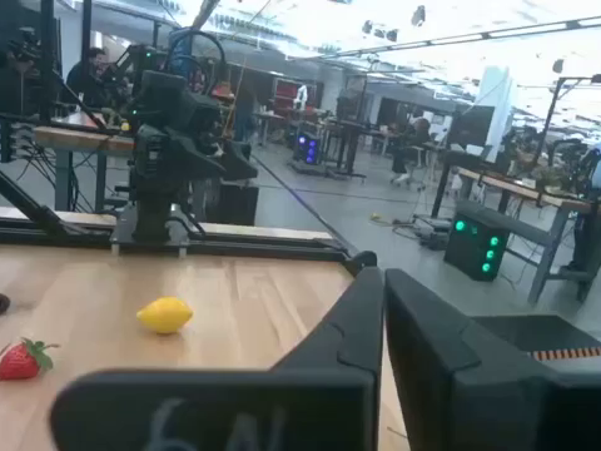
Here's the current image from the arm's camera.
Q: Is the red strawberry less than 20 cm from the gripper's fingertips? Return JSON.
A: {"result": false}
